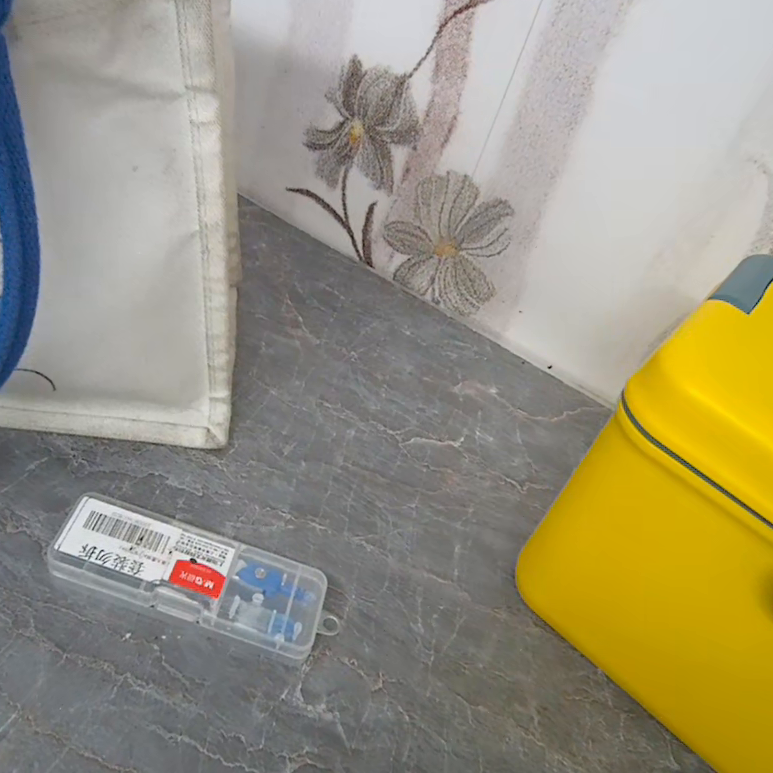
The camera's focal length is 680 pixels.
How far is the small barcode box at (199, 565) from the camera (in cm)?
29.9
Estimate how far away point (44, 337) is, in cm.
30.8
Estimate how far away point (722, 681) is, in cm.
28.2
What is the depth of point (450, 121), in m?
0.48
